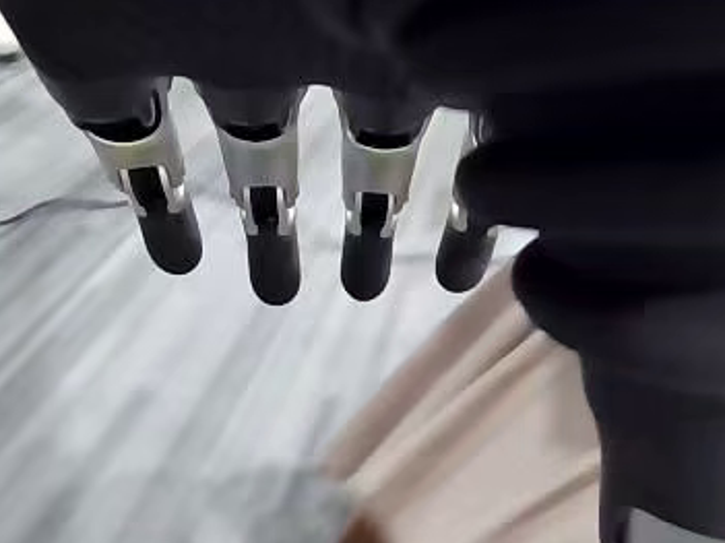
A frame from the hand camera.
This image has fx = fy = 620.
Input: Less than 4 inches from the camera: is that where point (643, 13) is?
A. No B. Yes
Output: B
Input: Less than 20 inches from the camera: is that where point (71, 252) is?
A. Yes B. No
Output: B
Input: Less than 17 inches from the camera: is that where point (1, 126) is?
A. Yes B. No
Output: B
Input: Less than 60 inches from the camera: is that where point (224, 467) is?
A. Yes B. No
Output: A
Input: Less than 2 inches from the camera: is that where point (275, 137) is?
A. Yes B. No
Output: B
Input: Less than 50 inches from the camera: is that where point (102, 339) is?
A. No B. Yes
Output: B
